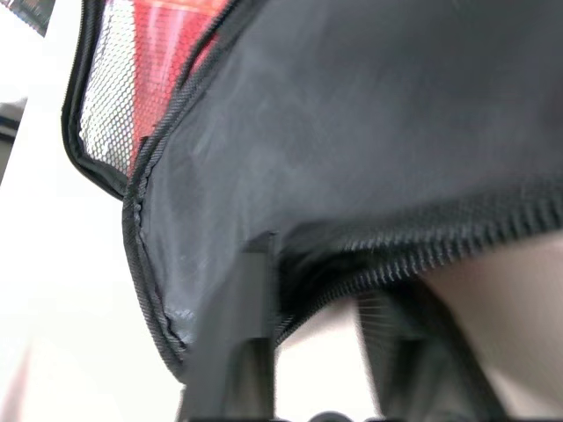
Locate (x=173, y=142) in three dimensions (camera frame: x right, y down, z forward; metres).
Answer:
(-0.046, -0.030, 0.154)

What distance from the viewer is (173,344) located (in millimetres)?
121

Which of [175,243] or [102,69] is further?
[102,69]

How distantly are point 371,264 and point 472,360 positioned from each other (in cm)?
2.5

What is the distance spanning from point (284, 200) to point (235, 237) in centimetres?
2.4

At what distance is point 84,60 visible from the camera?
0.202 meters

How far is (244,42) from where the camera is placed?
0.136 meters

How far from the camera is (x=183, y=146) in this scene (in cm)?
15.0

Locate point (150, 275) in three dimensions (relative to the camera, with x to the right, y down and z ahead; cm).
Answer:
(-5.2, 2.7, 14.4)

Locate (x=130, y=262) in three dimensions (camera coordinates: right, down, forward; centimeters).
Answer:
(-6.6, 2.3, 15.6)

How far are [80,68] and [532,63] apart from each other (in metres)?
0.220

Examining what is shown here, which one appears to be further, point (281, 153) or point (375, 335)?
point (281, 153)

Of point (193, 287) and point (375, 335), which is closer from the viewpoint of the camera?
point (375, 335)

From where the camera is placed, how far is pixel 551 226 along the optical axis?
67 mm

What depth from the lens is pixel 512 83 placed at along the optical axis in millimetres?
83

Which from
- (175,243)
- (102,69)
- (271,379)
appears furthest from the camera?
(102,69)

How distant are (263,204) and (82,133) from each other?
0.159 meters

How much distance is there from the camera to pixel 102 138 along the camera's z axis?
208 mm

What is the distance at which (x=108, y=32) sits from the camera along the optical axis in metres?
0.203

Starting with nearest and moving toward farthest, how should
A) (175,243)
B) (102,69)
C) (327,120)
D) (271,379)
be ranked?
(271,379) → (327,120) → (175,243) → (102,69)

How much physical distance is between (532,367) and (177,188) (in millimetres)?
133

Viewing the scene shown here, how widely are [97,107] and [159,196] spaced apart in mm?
91

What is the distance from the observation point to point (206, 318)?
0.067 meters
